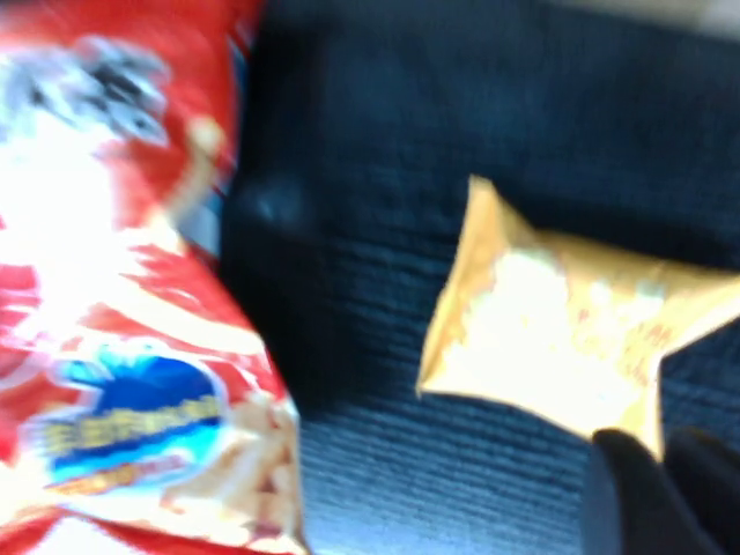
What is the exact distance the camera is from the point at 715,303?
0.643ft

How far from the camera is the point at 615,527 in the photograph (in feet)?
0.307

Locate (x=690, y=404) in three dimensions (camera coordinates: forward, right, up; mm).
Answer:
(234, 107, -37)

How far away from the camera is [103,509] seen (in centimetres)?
19.1

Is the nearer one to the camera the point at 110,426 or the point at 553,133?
the point at 110,426

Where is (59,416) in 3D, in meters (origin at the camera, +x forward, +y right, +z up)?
(0.192, -0.084, -0.034)

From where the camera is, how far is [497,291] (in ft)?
0.675

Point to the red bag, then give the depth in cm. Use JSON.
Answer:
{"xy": [116, 289], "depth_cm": 19.6}

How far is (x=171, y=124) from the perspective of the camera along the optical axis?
0.644ft

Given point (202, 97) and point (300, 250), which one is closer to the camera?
point (202, 97)

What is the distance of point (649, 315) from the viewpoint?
199mm

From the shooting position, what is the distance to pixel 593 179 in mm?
235

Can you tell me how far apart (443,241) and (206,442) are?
10.3 centimetres

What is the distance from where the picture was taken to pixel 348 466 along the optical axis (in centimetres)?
25.6

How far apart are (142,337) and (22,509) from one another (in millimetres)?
55

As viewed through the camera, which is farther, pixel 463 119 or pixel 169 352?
pixel 463 119

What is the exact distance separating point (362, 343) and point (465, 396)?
4.1cm
